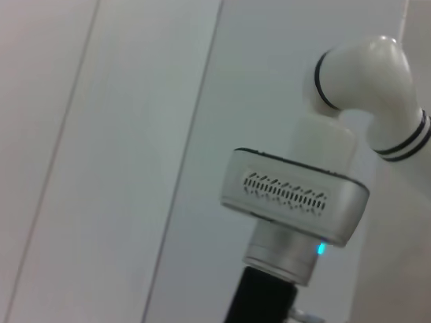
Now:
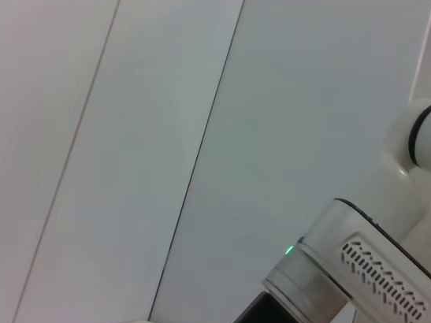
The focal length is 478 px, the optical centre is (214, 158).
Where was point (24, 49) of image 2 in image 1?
out of view
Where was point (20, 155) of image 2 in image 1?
out of view
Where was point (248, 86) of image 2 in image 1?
[226, 103]
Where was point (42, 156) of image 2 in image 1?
[17, 190]
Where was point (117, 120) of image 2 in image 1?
[94, 147]
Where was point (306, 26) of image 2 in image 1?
[280, 41]
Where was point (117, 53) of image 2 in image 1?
[90, 79]
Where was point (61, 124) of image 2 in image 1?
[35, 155]
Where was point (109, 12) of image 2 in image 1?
[79, 39]
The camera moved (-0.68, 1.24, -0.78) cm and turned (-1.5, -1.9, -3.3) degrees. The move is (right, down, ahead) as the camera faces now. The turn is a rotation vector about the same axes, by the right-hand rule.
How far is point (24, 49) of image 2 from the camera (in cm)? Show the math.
Match in image 1: out of view, so can't triangulate
Depth by eye ≈ 57.5 cm
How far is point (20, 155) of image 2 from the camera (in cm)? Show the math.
Match in image 1: out of view, so can't triangulate
Depth by eye ≈ 60.6 cm
